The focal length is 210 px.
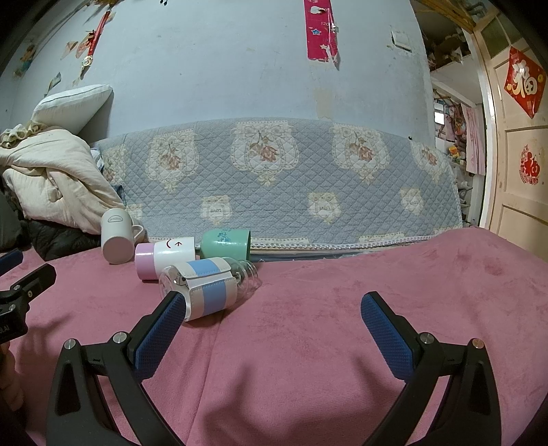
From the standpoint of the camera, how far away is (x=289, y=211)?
54.7 cm

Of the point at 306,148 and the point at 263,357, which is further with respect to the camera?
the point at 306,148

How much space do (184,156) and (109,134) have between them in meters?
0.472

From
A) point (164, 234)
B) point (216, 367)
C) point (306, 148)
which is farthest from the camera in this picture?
point (306, 148)

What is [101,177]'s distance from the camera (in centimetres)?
41.5

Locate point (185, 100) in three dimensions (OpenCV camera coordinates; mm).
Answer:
(-320, -471, 602)

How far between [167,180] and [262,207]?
30.8cm

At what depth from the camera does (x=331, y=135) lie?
55.7 cm

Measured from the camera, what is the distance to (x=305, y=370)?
16.4 centimetres

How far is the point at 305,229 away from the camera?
1.747ft

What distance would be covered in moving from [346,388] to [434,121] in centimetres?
96.5

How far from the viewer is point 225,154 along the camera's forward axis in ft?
1.841

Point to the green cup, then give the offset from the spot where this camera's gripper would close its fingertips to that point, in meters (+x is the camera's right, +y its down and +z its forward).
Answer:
(226, 244), offset (-0.085, -0.015, 0.235)

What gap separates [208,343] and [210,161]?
19.48 inches

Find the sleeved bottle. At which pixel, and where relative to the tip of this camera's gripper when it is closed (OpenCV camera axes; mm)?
(209,285), offset (-82, 30, 120)

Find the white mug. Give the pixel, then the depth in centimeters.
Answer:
(116, 237), 32.2 centimeters

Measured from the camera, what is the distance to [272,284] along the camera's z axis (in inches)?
13.46

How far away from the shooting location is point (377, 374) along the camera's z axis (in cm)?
14.4

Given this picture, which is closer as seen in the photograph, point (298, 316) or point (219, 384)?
point (219, 384)

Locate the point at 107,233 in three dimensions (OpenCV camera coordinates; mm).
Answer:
(-331, 3, 321)

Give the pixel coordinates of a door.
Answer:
(514, 154)

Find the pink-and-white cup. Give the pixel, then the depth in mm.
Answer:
[164,256], 300 mm
